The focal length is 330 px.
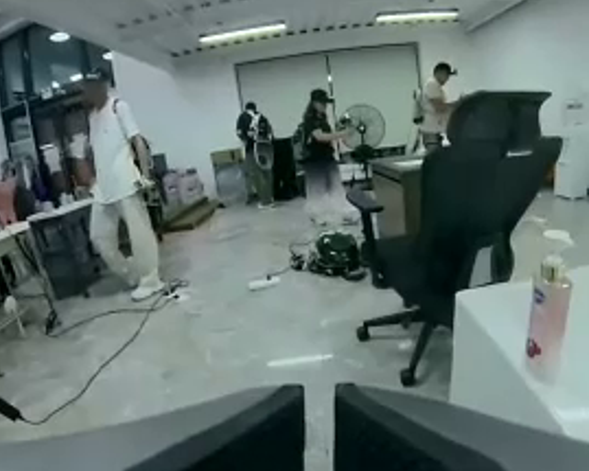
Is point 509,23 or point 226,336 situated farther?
point 509,23

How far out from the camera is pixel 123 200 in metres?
2.292

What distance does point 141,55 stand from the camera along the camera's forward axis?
4.487 meters

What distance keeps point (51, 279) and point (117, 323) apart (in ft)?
3.618

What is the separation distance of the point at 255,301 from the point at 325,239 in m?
0.716

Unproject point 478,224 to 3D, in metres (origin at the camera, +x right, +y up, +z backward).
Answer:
(0.553, 0.032, -0.912)

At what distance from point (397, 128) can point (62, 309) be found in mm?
5259

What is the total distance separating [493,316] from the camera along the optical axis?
25.34 inches

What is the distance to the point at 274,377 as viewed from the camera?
56.09 inches

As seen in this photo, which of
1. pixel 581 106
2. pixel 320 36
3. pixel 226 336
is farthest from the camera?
pixel 320 36

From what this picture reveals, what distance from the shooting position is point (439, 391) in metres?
1.143

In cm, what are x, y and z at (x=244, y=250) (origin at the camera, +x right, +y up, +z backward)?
(-49.1, -15.0, -321.2)

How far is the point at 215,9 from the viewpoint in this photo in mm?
3690

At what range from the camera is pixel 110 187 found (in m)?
2.253

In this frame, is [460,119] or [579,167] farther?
[579,167]

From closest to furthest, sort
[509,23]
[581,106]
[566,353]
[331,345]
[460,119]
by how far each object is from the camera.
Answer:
[566,353], [460,119], [331,345], [581,106], [509,23]

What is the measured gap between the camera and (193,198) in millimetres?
5612

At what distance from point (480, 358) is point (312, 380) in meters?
0.870

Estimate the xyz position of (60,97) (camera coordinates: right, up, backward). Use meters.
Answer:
(-4.738, 2.728, -5.661)

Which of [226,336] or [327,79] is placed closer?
[226,336]

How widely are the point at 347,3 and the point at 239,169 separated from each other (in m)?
3.155

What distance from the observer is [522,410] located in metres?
0.462

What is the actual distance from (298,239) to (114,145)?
6.074 ft
